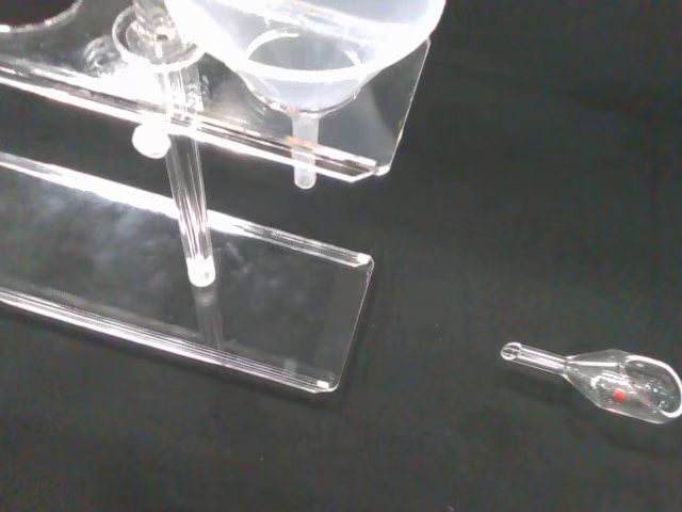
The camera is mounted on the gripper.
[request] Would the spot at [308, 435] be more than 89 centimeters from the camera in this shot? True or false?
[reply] False
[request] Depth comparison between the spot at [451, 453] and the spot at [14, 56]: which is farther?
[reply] spot at [451, 453]
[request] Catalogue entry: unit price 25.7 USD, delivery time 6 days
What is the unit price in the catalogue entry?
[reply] 25.7 USD
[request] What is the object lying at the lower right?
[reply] A small glass funnel-like vessel
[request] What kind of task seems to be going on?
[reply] Handling labware, perhaps placing funnels in a rack
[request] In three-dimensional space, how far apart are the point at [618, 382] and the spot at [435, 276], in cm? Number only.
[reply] 12.5
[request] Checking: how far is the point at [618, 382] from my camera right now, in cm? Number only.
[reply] 38.6
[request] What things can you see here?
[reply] Clear stand, plastic funnel, glass weighing funnel, black surface
